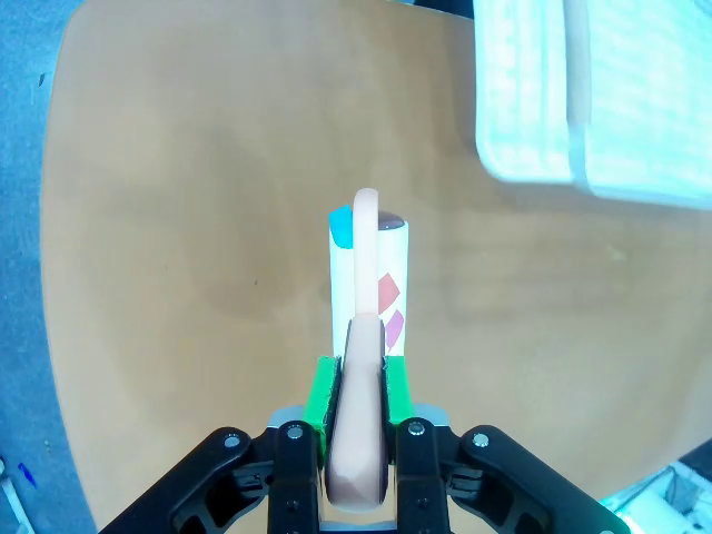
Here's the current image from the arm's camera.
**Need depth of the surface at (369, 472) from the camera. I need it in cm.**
11.0

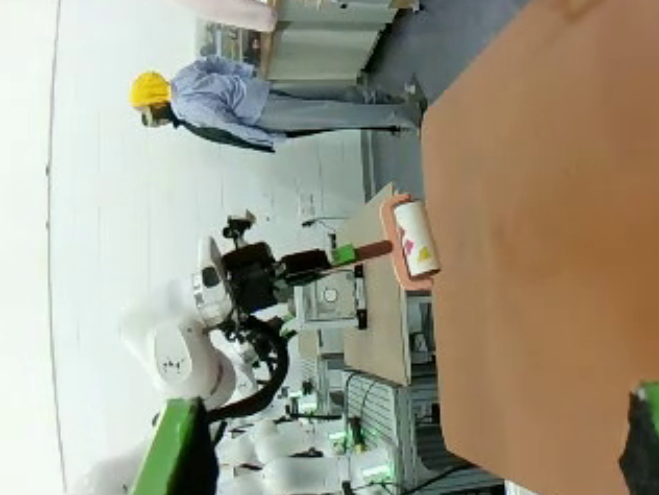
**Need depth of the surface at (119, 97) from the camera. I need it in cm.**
398.2

